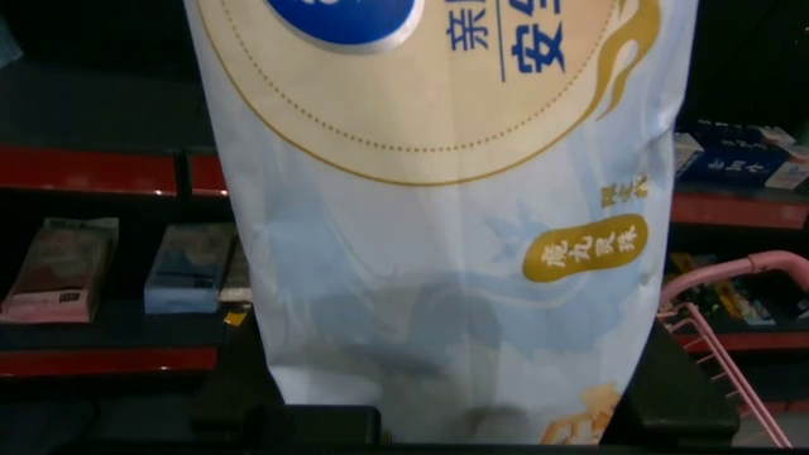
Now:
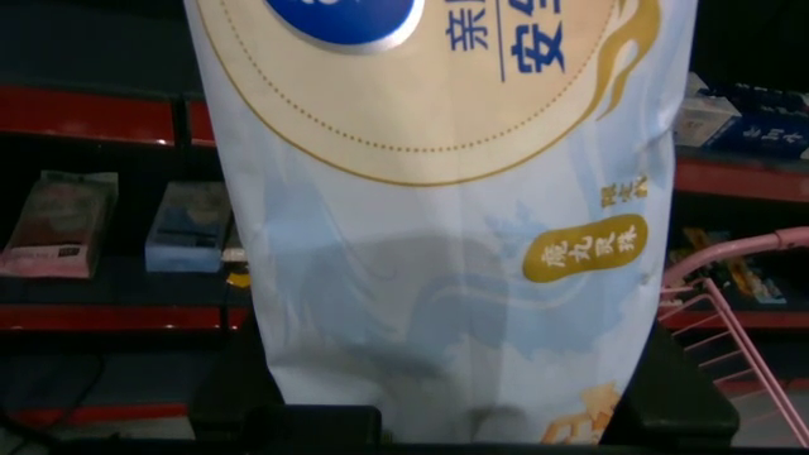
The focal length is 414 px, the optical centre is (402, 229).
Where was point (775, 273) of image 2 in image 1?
[762, 295]
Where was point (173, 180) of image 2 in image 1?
[172, 223]
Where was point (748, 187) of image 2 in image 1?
[719, 215]
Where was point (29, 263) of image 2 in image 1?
[30, 309]
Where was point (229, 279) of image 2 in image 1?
[226, 319]
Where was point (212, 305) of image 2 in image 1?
[210, 345]
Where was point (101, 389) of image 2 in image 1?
[96, 436]
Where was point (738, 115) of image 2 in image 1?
[701, 150]
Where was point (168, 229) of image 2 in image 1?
[167, 271]
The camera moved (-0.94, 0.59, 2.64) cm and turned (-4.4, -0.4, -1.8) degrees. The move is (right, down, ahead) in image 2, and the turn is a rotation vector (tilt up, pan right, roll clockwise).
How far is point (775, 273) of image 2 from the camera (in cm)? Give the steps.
In image 1: (762, 295)
Lens distortion: small
Without the rotation = (762, 295) rotated by (4.4, 0.4, 1.8) degrees = (762, 274)
Parallax in x = 762 - 775 = -13 px
Pixels from centre = 762 - 402 = 360 px
Depth = (focal length * move right - pixels from centre * move ahead) / parallax = (414 * (-0.94) - 360 * 2.64) / (-13) = (-389.16 - 950.4) / (-13) = -1339.56 / (-13) = 103.0 cm
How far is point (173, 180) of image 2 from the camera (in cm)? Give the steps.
In image 1: (172, 223)
Lens distortion: small
Without the rotation = (172, 223) rotated by (4.4, 0.4, 1.8) degrees = (175, 184)
Parallax in y = 184 - 180 = 4 px, too small to triangulate
Depth by eye: about 78.8 cm
